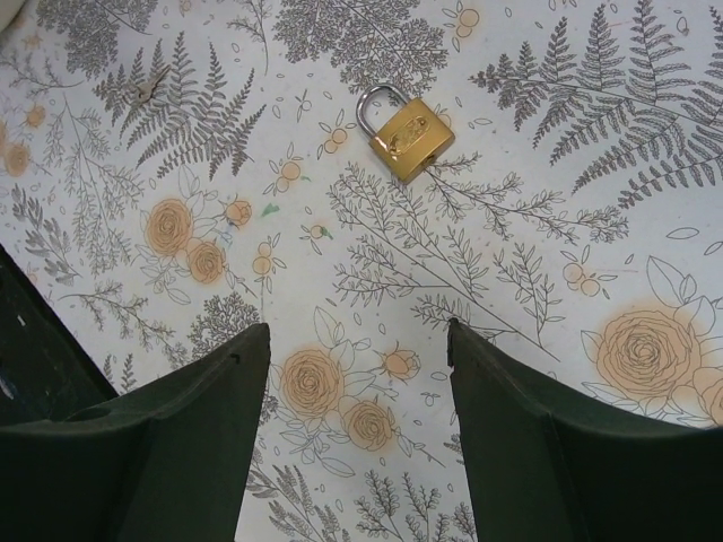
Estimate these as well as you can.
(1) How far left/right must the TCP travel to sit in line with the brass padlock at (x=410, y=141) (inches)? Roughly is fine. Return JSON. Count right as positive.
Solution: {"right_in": 1}
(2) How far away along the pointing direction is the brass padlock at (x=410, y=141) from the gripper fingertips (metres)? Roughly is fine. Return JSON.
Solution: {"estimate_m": 0.12}
